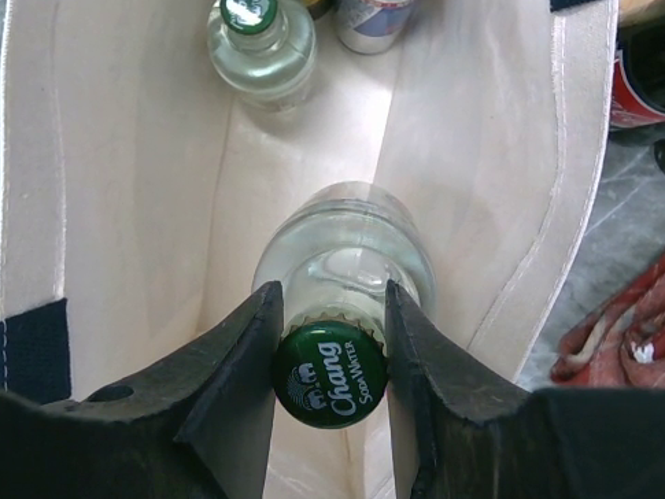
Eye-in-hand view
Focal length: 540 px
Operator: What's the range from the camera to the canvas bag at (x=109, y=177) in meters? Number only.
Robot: 0.235
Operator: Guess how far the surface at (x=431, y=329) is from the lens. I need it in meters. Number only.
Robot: 0.108
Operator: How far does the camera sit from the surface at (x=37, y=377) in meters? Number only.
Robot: 0.189
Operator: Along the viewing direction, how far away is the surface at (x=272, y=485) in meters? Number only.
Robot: 0.204
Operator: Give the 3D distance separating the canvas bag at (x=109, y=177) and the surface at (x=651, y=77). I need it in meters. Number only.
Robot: 0.255
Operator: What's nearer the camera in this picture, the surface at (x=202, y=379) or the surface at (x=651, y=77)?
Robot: surface at (x=202, y=379)
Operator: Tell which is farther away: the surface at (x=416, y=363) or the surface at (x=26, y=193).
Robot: surface at (x=26, y=193)
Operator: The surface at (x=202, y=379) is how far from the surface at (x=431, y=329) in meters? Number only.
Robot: 0.046
